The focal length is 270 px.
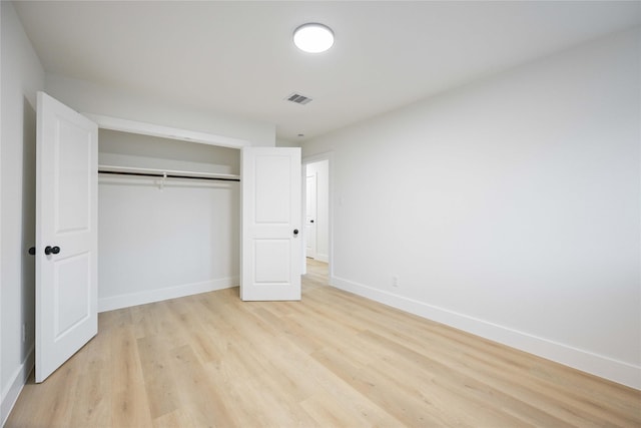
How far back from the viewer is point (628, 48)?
192 cm

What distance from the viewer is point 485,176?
264 centimetres

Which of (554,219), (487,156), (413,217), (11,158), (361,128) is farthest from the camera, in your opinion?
(361,128)

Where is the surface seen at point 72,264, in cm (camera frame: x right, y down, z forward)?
(-205, 41, 223)

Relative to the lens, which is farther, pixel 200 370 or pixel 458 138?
pixel 458 138

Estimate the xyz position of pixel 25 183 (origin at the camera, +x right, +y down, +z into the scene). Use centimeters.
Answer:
(-217, -22, 199)

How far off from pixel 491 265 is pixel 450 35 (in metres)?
2.03

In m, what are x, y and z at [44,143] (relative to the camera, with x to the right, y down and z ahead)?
(-1.97, -0.50, 1.93)

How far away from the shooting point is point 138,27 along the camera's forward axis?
1.93 metres

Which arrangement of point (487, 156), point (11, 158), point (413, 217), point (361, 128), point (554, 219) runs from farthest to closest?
point (361, 128) → point (413, 217) → point (487, 156) → point (554, 219) → point (11, 158)

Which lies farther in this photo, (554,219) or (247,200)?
(247,200)

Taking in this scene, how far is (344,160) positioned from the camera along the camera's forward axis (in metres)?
4.26

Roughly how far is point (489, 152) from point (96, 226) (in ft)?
12.5

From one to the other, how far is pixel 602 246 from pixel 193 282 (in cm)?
442

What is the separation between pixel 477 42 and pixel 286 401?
2902mm

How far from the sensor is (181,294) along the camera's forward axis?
147 inches

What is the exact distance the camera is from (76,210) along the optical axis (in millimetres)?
2281

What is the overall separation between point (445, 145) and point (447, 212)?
736mm

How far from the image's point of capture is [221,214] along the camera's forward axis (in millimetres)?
4145

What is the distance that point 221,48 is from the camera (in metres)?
2.18

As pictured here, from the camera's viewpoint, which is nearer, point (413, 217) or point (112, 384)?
point (112, 384)

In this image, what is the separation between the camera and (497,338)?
2535 mm

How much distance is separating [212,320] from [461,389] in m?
2.42
